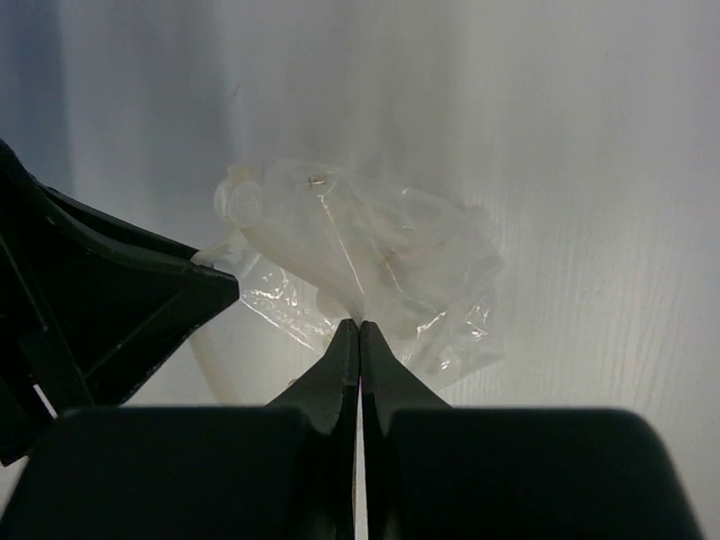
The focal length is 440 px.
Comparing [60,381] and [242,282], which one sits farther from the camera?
[242,282]

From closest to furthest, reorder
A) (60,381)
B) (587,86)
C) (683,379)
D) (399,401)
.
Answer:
(399,401) < (60,381) < (587,86) < (683,379)

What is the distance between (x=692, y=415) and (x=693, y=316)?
6.1 centimetres

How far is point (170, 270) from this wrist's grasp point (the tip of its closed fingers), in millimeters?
77

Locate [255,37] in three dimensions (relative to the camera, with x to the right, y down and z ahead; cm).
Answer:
(-6.0, -13.1, 24.1)

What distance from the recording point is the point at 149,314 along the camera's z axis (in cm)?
16.7

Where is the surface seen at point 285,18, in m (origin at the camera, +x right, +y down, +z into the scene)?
(-0.043, -0.139, 0.237)

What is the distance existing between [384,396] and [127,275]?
11.1cm

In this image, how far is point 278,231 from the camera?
0.263 meters

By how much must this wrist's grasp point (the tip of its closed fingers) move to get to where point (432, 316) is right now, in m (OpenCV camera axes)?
(0.042, 0.005, 0.111)

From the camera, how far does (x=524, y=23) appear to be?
22.1 centimetres

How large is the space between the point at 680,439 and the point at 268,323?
257 millimetres

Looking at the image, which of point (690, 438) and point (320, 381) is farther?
point (690, 438)

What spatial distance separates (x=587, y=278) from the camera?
0.802 feet

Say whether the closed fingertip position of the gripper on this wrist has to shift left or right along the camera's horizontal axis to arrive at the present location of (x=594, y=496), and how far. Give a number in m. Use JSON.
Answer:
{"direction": "right", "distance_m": 0.018}

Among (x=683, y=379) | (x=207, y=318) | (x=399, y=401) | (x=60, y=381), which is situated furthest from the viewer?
(x=683, y=379)

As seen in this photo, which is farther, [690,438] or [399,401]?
[690,438]

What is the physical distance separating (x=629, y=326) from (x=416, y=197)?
0.141m

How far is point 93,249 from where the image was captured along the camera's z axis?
134 mm

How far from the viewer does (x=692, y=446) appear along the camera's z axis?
10.14 inches

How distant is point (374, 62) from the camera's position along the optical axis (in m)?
0.235

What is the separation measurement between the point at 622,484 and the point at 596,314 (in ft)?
0.807

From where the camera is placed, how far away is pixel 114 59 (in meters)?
0.255

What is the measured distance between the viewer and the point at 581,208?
0.237m

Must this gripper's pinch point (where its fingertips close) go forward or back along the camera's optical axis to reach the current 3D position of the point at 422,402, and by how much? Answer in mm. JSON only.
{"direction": "back", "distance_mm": 68}

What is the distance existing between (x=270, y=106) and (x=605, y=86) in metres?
0.178

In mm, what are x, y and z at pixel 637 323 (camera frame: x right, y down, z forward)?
(154, 27, 246)
